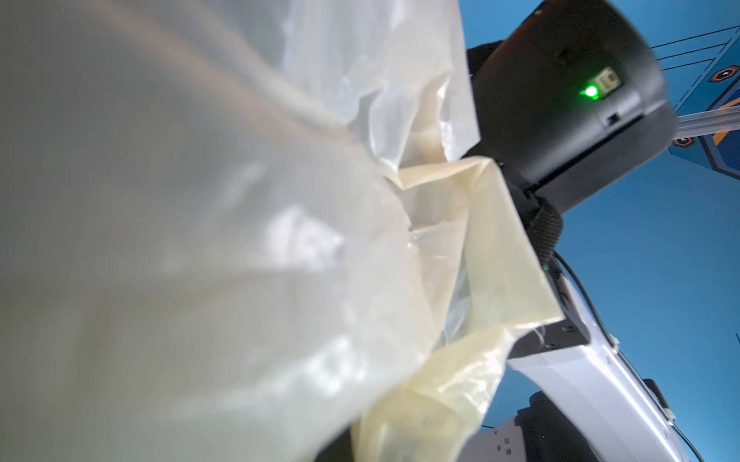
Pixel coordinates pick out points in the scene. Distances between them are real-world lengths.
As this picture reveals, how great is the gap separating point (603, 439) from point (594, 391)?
0.058 meters

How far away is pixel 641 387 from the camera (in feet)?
0.643

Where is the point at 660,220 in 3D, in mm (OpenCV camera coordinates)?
(792, -16, 685)

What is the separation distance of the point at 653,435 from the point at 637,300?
675mm

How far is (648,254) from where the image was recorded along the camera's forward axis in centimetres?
67.3

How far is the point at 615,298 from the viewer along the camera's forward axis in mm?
672

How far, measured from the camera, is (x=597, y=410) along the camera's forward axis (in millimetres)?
185

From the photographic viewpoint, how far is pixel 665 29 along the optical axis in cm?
53.0

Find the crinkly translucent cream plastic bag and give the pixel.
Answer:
(180, 260)

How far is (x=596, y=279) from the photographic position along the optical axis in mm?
700

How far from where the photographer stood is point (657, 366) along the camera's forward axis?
60.2 centimetres

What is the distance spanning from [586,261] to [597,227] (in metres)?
0.102

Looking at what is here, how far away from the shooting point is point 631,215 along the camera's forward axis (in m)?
0.714

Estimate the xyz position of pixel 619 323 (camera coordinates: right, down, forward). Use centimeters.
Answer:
(65.2, 22.7, 65.3)
